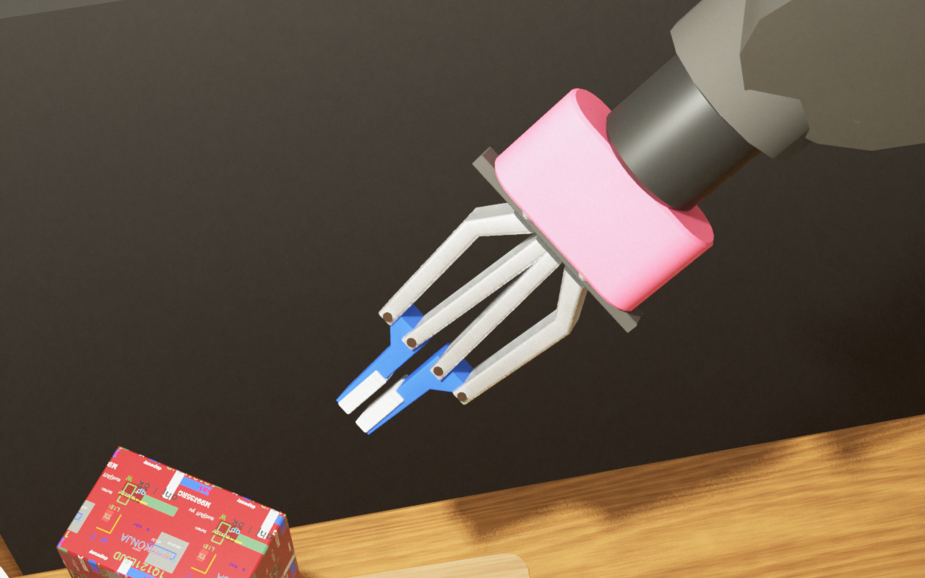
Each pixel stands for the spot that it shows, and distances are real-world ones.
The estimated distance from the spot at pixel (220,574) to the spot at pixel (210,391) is 61.2 cm.
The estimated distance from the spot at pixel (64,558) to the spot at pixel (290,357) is 57.1 cm.
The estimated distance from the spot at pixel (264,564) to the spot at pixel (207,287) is 49.3 cm.
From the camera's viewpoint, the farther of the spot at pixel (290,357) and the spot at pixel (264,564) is the spot at pixel (290,357).
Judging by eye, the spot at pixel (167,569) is 80.4 cm from the camera.
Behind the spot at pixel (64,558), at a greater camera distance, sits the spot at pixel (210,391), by 58.5 cm.
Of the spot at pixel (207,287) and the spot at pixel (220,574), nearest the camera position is the spot at pixel (220,574).
